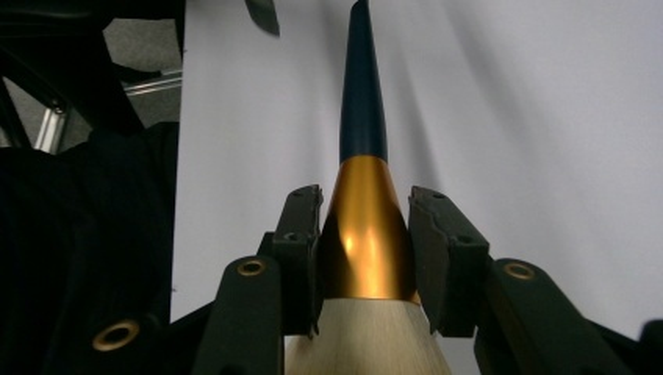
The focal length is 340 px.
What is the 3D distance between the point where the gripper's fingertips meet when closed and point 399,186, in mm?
106

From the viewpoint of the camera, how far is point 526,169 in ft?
0.684

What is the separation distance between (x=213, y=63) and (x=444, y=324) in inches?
10.78

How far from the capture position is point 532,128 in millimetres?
221

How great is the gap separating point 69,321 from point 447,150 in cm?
31.7

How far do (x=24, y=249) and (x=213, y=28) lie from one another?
238 millimetres

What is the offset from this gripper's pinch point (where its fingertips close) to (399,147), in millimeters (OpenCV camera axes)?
(36, -33, 113)

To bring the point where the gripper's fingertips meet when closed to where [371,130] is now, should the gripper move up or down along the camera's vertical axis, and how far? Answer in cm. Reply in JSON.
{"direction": "up", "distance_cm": 2.3}

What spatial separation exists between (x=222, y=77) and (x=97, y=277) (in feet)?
0.666

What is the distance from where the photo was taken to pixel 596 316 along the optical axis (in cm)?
16.9

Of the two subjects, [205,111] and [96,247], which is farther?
[96,247]

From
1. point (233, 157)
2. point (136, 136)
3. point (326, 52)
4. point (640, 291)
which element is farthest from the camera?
point (136, 136)

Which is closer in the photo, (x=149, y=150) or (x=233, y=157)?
(x=233, y=157)

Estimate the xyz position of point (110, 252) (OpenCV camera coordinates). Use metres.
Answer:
(-0.200, 0.059, 0.305)

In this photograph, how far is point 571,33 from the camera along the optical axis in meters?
0.254

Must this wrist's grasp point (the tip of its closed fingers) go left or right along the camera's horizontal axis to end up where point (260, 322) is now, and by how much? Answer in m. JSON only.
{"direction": "left", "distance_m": 0.020}

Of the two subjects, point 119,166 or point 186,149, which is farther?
point 119,166

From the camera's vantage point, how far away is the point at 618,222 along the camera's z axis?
188 millimetres

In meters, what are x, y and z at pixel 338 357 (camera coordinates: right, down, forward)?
(0.002, 0.035, 0.070)

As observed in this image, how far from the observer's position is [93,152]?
358mm

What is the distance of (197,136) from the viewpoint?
24.7 centimetres

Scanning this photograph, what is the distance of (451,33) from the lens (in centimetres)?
26.7

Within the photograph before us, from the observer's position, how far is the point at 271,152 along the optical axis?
23.5 centimetres

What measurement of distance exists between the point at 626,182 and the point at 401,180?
0.428 feet

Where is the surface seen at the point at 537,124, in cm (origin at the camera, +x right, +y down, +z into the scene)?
(13.5, -4.2, 22.2)

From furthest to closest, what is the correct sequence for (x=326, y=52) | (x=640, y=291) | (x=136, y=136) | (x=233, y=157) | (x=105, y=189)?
(x=136, y=136) → (x=105, y=189) → (x=326, y=52) → (x=233, y=157) → (x=640, y=291)

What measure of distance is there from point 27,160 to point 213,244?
26.4 cm
